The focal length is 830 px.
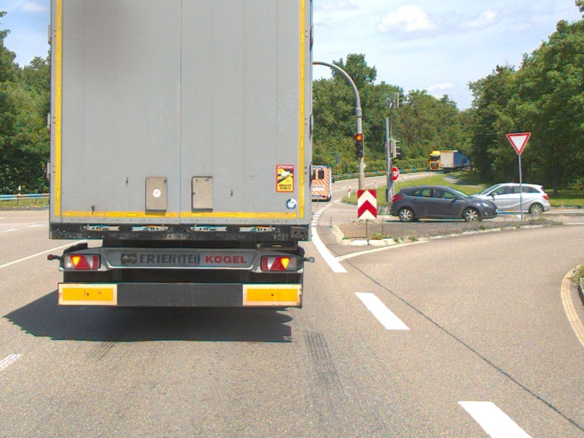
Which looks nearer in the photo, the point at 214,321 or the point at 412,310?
the point at 214,321

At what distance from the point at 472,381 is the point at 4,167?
5634cm

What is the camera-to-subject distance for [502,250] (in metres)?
19.9

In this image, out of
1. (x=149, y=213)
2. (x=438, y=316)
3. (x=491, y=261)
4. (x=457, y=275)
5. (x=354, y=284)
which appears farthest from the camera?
(x=491, y=261)

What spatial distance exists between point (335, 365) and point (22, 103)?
57658 millimetres

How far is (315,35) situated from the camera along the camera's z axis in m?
7.92

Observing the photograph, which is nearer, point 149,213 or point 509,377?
point 509,377

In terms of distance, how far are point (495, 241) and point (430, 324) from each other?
13777mm

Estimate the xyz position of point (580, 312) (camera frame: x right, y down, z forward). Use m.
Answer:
(3.50, 1.08, 10.43)

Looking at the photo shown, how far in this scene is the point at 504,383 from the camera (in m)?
6.71

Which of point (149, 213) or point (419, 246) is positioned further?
point (419, 246)

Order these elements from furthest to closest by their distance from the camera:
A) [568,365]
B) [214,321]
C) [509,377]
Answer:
[214,321] > [568,365] > [509,377]

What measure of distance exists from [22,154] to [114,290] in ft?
179

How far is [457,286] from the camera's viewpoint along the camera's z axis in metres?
13.0

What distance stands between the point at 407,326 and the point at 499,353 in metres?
1.50

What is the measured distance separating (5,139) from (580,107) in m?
38.1

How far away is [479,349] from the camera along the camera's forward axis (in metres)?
8.08

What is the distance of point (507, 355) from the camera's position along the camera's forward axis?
7741mm

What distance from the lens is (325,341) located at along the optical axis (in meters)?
8.38

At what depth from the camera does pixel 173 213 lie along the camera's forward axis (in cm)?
792

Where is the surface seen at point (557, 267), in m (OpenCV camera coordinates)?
(5.01, 0.87, 16.11)

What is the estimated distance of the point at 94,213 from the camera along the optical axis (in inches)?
311

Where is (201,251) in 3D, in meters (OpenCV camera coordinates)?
(-1.34, 0.46, 12.26)
